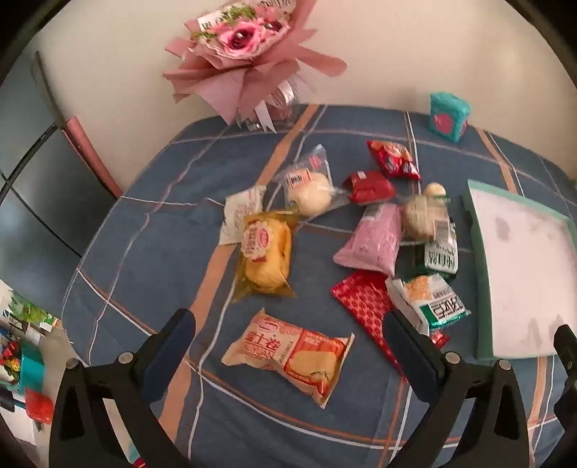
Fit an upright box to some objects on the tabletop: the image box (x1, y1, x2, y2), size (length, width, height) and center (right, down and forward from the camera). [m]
orange bread roll package: [221, 309, 354, 409]; [0.096, 0.059, 0.035]; [-0.001, 0.101, 0.165] m
yellow cake package: [233, 211, 297, 301]; [0.095, 0.053, 0.043]; [-0.021, 0.021, 0.225] m
clear plastic wrapped bun: [287, 172, 334, 217]; [0.049, 0.037, 0.041]; [0.031, -0.039, 0.258] m

